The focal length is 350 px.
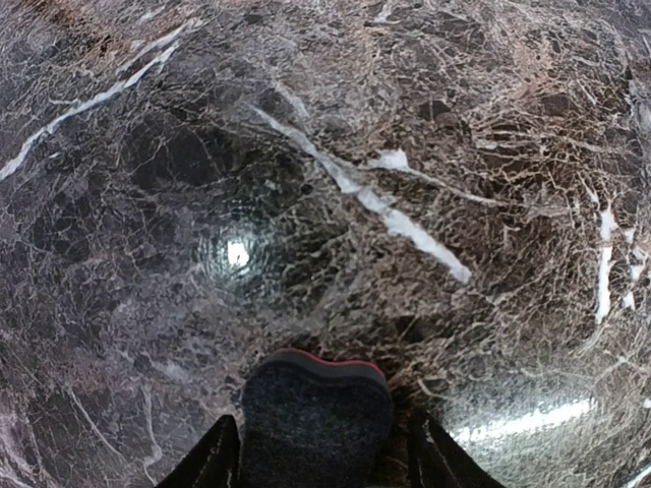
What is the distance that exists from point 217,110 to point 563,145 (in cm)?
11.7

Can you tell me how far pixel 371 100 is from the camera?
10.2 cm

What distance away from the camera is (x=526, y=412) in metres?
0.092

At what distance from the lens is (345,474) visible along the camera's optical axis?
0.252 ft

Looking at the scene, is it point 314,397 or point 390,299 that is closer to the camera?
point 314,397

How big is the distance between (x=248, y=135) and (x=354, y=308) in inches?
2.47

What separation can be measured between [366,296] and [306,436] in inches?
1.69

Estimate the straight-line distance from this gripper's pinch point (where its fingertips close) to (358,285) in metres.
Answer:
0.044

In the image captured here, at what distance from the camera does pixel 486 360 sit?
0.310ft

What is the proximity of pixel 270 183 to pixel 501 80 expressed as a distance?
3.33 inches

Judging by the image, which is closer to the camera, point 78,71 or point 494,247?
point 494,247

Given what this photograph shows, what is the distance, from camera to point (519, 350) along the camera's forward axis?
93 millimetres

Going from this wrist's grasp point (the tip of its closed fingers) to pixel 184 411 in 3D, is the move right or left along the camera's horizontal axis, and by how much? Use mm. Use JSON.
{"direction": "left", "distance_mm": 48}

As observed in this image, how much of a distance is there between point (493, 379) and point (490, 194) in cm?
5.7

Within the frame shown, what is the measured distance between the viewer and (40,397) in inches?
4.55

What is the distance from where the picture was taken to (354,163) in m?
0.102

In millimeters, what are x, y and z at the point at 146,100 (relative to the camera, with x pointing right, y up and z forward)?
(-63, 54, 112)

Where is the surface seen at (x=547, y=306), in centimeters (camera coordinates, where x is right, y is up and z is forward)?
(7.3, -1.9, 9.3)

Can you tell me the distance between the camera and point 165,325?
0.353 ft

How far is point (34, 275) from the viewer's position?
0.384 feet

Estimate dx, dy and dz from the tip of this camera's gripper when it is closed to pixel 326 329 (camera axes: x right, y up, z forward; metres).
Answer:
(0.000, 0.029, 0.009)

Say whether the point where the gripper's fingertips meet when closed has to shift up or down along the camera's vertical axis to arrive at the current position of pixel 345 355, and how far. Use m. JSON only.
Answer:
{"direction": "up", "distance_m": 0.021}

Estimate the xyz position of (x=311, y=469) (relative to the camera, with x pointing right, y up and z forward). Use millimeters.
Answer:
(-1, -58, 78)

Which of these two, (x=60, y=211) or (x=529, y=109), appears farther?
(x=60, y=211)

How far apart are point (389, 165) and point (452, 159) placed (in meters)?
0.020
